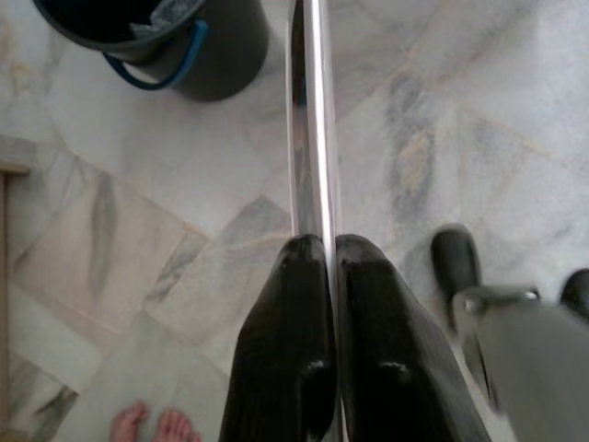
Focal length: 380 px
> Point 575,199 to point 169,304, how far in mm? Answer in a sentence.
Measured in 3D, the distance from point 575,199 to point 169,304 is 769mm.
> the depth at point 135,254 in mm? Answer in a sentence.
In this image, the depth of point 135,254 is roughly 777mm.
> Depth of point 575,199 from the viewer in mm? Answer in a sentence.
The estimated depth of point 575,199 from the camera is 622mm.
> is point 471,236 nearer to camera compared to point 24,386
yes
